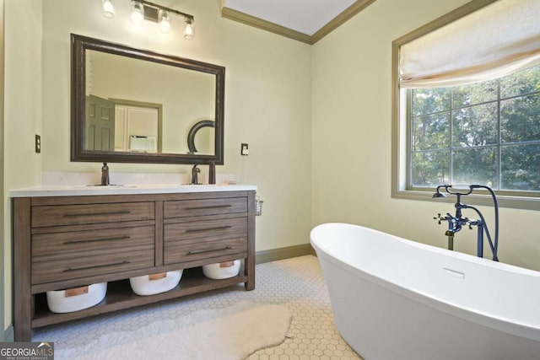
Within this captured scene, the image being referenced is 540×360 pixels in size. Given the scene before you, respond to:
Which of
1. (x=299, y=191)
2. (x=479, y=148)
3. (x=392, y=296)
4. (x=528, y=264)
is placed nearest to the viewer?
(x=392, y=296)

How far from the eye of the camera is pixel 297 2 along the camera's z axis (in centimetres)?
235

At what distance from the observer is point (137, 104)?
2033 mm

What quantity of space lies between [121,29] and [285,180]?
6.71ft

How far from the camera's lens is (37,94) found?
169 cm

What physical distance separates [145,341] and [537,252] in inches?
89.3

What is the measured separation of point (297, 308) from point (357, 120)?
1.78 m

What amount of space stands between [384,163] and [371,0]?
1.49 meters

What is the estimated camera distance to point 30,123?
1563mm

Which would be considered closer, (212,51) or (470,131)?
(470,131)

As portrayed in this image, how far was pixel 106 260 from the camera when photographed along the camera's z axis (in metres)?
1.50

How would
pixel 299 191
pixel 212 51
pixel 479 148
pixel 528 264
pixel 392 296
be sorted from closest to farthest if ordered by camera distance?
1. pixel 392 296
2. pixel 528 264
3. pixel 479 148
4. pixel 212 51
5. pixel 299 191

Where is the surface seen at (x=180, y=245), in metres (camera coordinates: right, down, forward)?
(-0.63, 0.47, 1.71)

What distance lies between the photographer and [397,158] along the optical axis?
6.64ft

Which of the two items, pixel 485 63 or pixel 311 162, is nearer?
pixel 485 63

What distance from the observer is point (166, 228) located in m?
1.66

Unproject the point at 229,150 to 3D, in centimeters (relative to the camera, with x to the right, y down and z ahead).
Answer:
(-42, -30, 246)

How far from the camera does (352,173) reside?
2.43 metres

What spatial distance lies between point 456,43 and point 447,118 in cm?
51

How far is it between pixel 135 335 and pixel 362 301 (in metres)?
1.32

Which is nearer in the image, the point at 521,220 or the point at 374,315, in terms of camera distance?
the point at 374,315

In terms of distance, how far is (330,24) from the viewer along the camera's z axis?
2611mm

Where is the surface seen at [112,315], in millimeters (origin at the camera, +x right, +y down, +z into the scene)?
(-1067, 921, 1633)
